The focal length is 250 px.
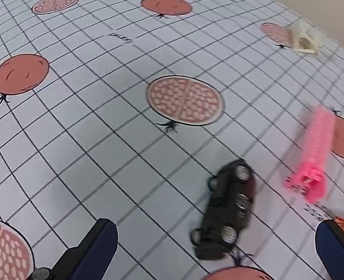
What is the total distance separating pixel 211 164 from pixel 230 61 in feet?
0.445

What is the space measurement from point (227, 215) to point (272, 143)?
10.4 cm

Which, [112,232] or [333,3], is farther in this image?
[333,3]

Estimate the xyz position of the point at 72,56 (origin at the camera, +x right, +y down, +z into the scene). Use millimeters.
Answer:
(-110, -89, 248)

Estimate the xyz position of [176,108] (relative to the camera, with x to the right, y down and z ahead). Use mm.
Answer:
(4, -28, 227)

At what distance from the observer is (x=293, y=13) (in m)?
0.383

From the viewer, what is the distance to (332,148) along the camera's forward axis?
0.751 ft

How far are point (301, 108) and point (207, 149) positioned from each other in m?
0.130

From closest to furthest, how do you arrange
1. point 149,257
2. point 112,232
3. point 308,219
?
point 112,232, point 149,257, point 308,219

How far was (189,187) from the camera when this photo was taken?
0.619 ft

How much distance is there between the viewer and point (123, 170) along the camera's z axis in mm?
190

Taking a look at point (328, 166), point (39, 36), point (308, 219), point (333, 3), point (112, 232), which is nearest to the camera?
point (112, 232)

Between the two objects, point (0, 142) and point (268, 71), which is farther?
point (268, 71)

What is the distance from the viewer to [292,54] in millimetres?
309

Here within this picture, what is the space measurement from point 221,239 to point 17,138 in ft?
0.599

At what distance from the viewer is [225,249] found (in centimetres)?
13.8

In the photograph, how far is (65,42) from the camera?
0.259 m

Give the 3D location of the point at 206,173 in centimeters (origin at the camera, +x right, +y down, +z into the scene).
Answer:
(2.7, 2.6, 19.7)

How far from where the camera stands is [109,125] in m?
0.209

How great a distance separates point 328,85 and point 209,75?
17.1 cm

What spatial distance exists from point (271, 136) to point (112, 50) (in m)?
0.189

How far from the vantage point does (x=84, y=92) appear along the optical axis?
224 millimetres

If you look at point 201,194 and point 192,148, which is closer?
point 201,194
